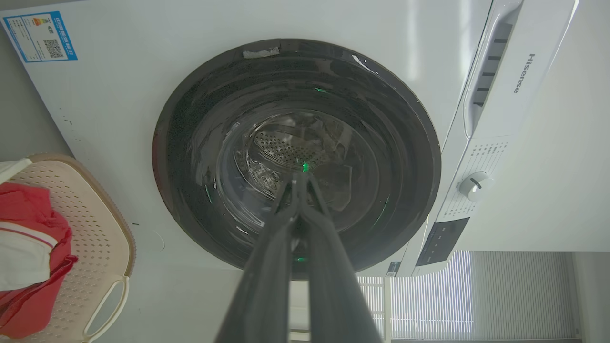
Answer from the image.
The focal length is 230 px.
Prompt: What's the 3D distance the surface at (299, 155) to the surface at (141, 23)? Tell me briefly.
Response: Just about 32.2 cm.

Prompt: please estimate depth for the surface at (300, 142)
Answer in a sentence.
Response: It's about 45.2 cm away.

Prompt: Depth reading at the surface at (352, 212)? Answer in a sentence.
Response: I'd estimate 48.3 cm.

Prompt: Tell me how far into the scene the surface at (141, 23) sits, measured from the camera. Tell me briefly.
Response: Roughly 31.9 cm.

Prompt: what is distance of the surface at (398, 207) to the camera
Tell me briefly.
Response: Around 43.3 cm.

